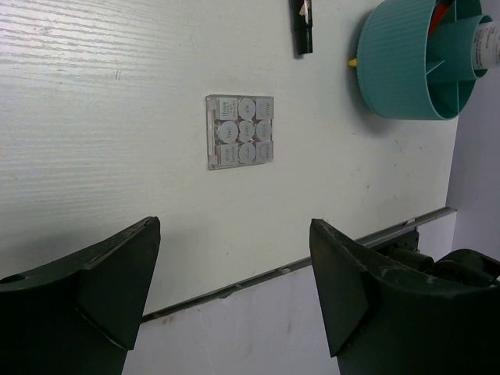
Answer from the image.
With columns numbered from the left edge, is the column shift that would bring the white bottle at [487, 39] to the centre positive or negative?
negative
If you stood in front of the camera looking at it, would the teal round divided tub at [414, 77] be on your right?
no
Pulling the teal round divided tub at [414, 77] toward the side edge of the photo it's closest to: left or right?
right
